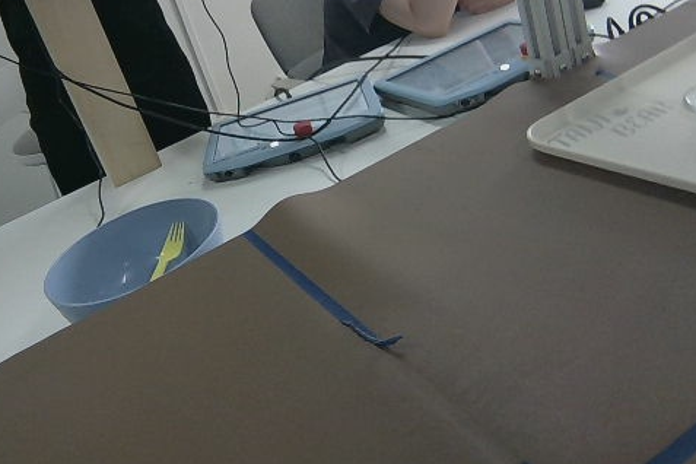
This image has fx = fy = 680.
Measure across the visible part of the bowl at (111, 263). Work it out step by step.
Real size ≈ 19.6 cm
Opposite edges: (46, 296), (215, 206)
Size in the image = √((215 − 46)² + (296 − 206)²) = 191 px
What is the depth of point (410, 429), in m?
0.37
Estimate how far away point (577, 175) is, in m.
0.54
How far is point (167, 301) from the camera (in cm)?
58.0
